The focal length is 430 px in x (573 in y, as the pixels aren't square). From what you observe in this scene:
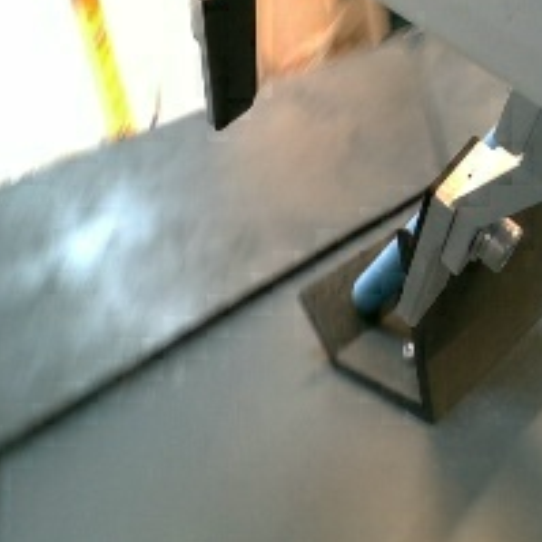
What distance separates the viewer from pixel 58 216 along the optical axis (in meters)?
0.408

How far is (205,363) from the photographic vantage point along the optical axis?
1.104 feet

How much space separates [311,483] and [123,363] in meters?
0.209

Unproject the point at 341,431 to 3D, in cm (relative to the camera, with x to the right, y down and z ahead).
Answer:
(3.7, 6.3, 22.1)

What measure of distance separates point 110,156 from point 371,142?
303 millimetres

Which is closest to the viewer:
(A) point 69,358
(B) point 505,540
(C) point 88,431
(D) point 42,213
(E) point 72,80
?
(B) point 505,540

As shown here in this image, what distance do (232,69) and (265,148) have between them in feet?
1.129

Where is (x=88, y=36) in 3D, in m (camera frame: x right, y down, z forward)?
(-0.211, -0.204, 0.499)

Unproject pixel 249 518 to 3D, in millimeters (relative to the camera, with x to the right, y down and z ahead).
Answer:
(-10, 85, 194)

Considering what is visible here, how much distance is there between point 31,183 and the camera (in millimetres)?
420

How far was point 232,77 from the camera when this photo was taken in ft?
0.500

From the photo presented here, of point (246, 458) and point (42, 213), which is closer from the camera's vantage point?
point (246, 458)

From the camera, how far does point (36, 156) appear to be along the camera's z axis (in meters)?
0.503

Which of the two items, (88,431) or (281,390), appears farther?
(88,431)

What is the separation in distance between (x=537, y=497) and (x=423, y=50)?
0.578 meters

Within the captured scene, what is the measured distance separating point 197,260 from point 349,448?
9.33 inches

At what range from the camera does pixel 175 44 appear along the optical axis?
1.895 ft

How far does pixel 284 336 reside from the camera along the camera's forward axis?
33.1 centimetres

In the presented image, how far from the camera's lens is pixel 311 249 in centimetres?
43.5

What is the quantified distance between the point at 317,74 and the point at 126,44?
0.247 meters

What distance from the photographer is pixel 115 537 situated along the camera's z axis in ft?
0.697

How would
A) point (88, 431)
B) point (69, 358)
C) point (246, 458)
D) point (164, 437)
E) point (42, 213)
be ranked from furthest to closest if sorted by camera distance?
point (42, 213) > point (69, 358) > point (88, 431) > point (164, 437) > point (246, 458)

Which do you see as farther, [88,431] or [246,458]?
[88,431]
